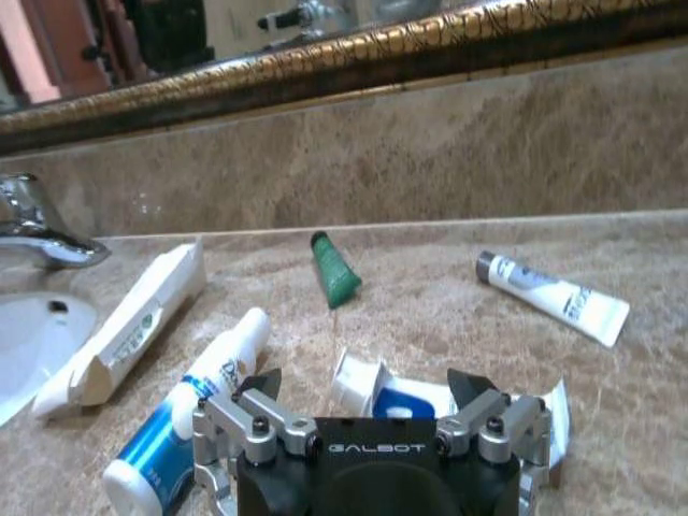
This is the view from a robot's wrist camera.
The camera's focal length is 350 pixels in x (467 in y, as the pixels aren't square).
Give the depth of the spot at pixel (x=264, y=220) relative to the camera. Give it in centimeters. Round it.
51
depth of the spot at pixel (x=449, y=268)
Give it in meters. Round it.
0.37
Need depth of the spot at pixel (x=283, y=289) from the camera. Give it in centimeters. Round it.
39
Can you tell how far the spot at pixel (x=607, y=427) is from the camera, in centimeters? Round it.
22
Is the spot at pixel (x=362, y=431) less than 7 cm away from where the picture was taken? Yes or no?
no
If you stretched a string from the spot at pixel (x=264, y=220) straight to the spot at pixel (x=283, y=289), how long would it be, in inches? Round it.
6
